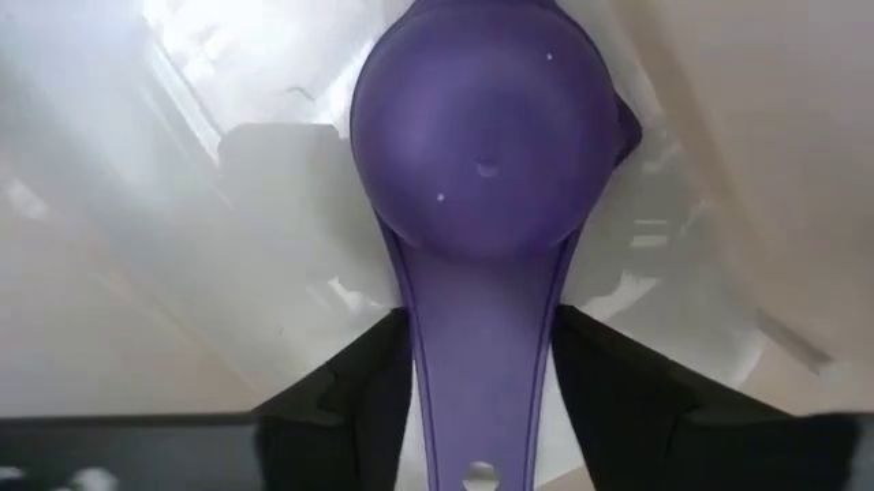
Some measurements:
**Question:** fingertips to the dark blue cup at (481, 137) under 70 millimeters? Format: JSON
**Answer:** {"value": true}

